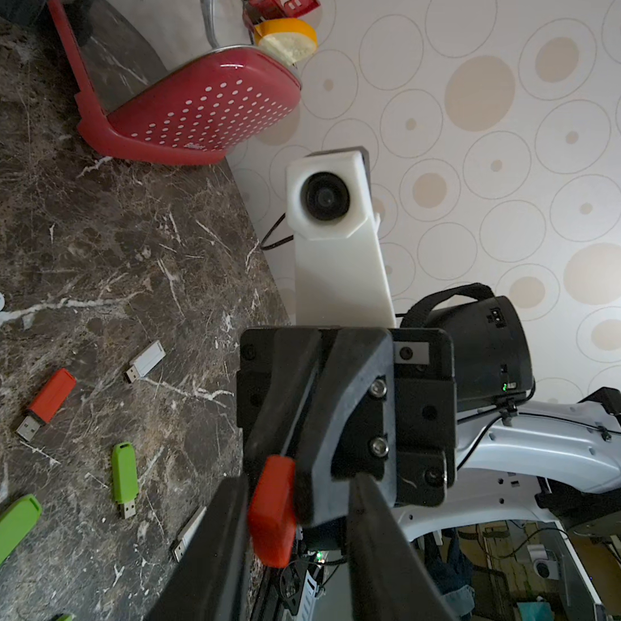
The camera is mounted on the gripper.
Q1. Which side of the gripper, from the camera's view, would a correct description put the green usb drive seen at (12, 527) on, right or left?
A1. left

Q2. In the camera image, which side of the green usb drive, left or right, is the one nearer the gripper?
A2. right

